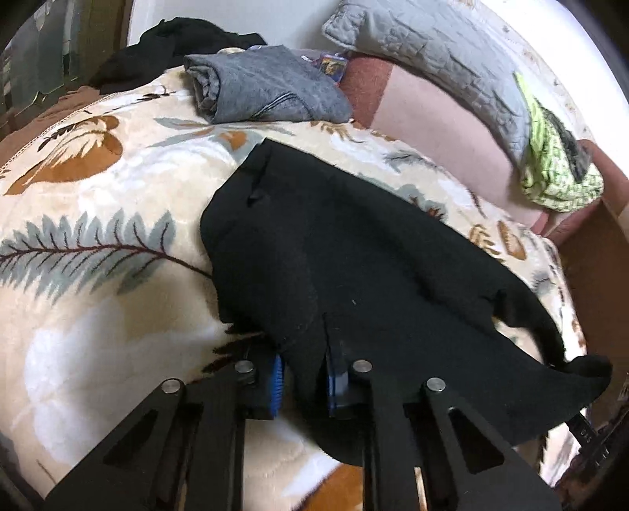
<question>How far is the surface at (431, 153) from where the picture was taken in centimetres?</question>
<answer>46.3cm</answer>
<question>Give a pixel on a leaf-patterned blanket, and its distance along the optical axis in centimetres.</question>
<answer>(98, 204), 13.3cm</answer>
